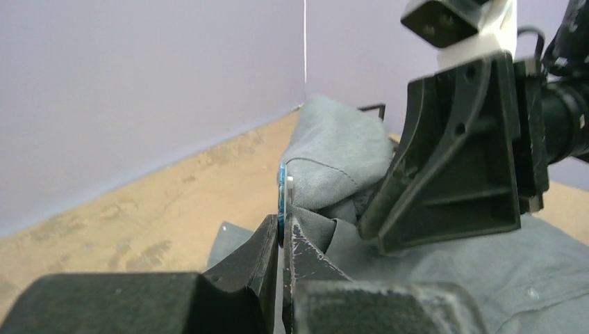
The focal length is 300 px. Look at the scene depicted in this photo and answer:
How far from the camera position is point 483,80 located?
0.157m

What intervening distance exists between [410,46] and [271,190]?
40.4 centimetres

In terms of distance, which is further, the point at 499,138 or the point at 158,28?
the point at 158,28

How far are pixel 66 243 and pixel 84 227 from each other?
31mm

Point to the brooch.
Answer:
(283, 193)

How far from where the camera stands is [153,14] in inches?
19.08

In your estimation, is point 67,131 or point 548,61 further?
point 67,131

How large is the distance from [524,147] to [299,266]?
0.520 feet

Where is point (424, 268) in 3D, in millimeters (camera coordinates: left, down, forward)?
(-140, 110, 331)

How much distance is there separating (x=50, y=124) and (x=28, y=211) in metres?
0.137

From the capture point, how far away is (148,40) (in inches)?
19.36

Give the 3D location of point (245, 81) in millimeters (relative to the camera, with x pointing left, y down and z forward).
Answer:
(121, -201, 677)

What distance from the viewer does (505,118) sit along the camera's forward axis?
15.8 centimetres

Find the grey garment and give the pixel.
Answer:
[336, 149]

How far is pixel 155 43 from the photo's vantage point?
0.503 metres

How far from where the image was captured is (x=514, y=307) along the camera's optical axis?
30.1 centimetres

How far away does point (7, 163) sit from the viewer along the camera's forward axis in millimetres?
411

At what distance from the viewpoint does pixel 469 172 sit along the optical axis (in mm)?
171

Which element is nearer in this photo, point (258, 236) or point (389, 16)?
point (258, 236)
